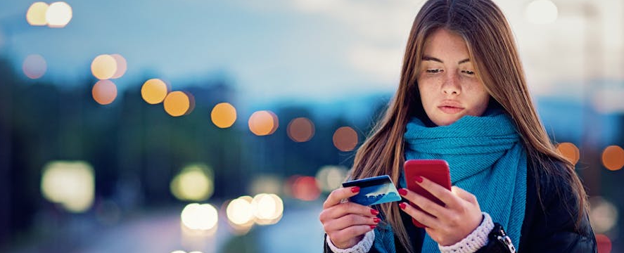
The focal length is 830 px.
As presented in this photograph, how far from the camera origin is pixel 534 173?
7.89 ft

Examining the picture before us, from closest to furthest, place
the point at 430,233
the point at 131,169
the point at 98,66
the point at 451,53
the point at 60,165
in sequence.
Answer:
the point at 430,233 → the point at 451,53 → the point at 98,66 → the point at 60,165 → the point at 131,169

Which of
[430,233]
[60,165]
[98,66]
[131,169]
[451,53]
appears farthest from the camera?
[131,169]

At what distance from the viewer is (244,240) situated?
127 feet

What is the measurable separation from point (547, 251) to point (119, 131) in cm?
6480

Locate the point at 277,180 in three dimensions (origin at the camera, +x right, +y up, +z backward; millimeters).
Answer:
(-2542, -4022, -60971)

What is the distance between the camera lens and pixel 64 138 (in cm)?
5016

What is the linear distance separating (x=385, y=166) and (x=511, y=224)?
0.50 metres

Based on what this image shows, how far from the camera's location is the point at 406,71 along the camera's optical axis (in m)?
2.64

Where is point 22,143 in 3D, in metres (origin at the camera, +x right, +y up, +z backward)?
(-13.18, -0.75, -37.54)

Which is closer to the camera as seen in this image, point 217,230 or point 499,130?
point 499,130

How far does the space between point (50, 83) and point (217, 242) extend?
19121mm

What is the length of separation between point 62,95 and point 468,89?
173ft

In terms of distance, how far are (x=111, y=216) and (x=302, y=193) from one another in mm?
15190

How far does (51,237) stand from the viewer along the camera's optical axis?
38.3m

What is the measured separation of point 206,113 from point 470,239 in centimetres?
7231

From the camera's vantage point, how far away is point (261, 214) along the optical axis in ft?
168

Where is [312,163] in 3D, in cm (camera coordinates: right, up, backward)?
(3, -172, -3840)

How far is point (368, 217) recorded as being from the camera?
2.30 meters

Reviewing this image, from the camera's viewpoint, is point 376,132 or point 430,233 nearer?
point 430,233

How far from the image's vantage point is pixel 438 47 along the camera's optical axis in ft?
8.26

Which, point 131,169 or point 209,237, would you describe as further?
point 131,169

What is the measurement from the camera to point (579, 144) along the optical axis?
17.5 metres
